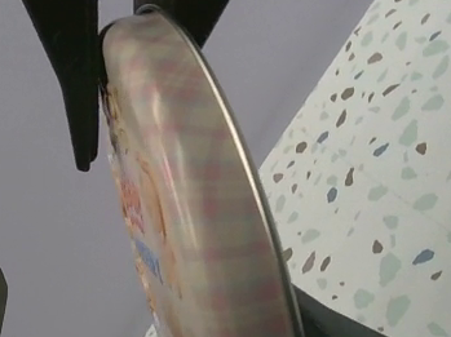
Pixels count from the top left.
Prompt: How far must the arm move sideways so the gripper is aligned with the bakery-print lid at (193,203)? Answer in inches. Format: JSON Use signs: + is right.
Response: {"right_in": 0.6}

